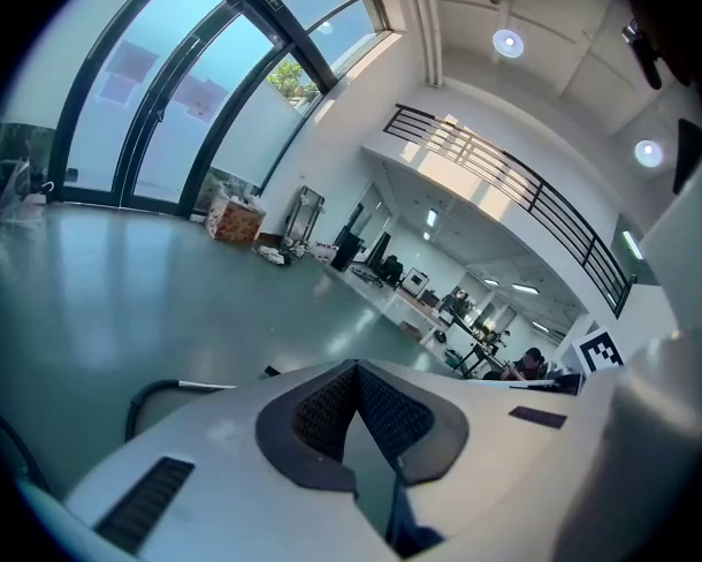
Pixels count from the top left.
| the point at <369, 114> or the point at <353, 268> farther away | The point at <353, 268> |
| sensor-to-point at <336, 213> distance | 12.5ft |
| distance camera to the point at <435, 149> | 8.2ft |
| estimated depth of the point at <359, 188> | 12.7ft |
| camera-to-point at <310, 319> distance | 5.4ft |
